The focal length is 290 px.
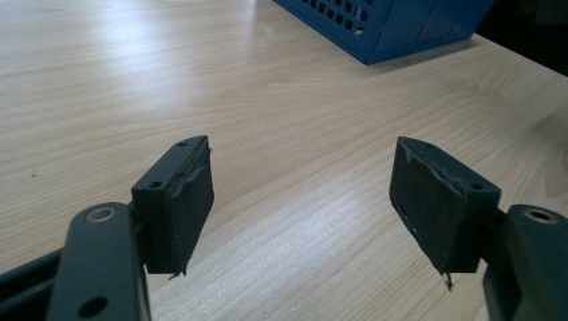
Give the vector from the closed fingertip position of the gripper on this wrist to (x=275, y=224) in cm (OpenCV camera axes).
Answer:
(-1.0, 4.6, 8.2)

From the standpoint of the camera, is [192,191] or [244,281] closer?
[192,191]

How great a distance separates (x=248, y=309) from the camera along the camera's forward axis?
0.503 feet

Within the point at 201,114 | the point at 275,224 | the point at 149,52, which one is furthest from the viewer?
the point at 149,52

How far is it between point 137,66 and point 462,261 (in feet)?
1.008

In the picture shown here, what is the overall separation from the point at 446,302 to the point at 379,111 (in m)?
0.181

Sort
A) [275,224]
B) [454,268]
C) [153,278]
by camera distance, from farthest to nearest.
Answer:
[275,224], [153,278], [454,268]

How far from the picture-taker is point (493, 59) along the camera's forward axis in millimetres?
420

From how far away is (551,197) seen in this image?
243 mm

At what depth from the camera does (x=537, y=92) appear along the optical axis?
0.368m

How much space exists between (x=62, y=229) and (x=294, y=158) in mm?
156

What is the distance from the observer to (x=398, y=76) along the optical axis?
1.132ft

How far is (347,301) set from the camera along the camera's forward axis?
6.40 inches

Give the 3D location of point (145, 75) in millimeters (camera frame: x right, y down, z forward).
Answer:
(-132, -82, 276)

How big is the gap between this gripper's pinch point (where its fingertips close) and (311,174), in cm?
11.7

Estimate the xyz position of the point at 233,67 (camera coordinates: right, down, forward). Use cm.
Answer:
(-5.3, -9.9, 30.7)

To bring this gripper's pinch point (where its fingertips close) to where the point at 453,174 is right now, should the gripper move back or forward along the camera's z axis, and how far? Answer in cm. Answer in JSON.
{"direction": "back", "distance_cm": 3.1}

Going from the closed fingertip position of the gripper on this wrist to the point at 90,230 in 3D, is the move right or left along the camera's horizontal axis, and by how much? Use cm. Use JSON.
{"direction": "left", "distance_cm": 4.7}

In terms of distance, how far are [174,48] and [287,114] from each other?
0.153m

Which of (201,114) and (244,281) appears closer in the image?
(244,281)

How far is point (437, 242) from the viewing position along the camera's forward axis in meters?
0.080

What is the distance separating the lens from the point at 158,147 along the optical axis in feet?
0.716

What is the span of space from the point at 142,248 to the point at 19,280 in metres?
0.023

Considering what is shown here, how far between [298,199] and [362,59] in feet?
0.746

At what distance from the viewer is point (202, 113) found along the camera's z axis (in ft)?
0.825

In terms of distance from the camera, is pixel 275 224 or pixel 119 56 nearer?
pixel 275 224

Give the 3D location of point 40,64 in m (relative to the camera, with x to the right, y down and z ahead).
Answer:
(-0.224, -0.088, 0.265)
